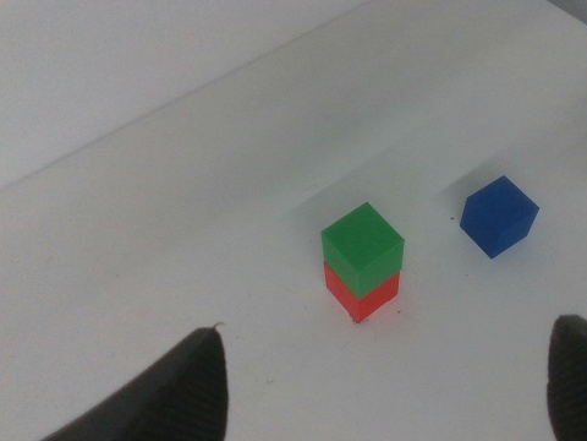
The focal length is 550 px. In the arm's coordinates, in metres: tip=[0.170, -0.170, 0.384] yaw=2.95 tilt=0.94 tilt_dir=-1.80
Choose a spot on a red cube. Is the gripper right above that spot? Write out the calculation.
Red cube: at (372, 297)
Spot straight below the gripper: below the picture
Offset right in the picture ≈ 0.010 m
Offset up in the picture ≈ 0.177 m
Picture right, in the arm's axes = (cos(yaw), sin(yaw)) = (cos(2.95), sin(2.95)) = (-0.982, 0.190)
Picture up, in the arm's axes = (-sin(yaw), cos(yaw)) = (-0.190, -0.982)
Move = offset right · picture right + offset up · picture up = 0.010 · (-0.982, 0.190) + 0.177 · (-0.190, -0.982) = (-0.043, -0.172) m
Goal = tip + move = (0.170, -0.170) + (-0.043, -0.172) = (0.127, -0.342) m
Distance to move = √((-0.043)² + (-0.172)²) = 0.177 m
Lined up (within 0.02 m)? 0.177 ≥ 0.02, so no
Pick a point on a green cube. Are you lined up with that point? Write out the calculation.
Green cube: at (362, 246)
Spot straight below the gripper: below the picture
Offset right in the picture ≈ 0.001 m
Offset up in the picture ≈ 0.192 m
Picture right, in the arm's axes = (cos(yaw), sin(yaw)) = (cos(2.95), sin(2.95)) = (-0.982, 0.190)
Picture up, in the arm's axes = (-sin(yaw), cos(yaw)) = (-0.190, -0.982)
Move = offset right · picture right + offset up · picture up = 0.001 · (-0.982, 0.190) + 0.192 · (-0.190, -0.982) = (-0.037, -0.188) m
Goal = tip + move = (0.170, -0.170) + (-0.037, -0.188) = (0.133, -0.358) m
Distance to move = √((-0.037)² + (-0.188)²) = 0.192 m
Lined up (within 0.02 m)? 0.192 ≥ 0.02, so no
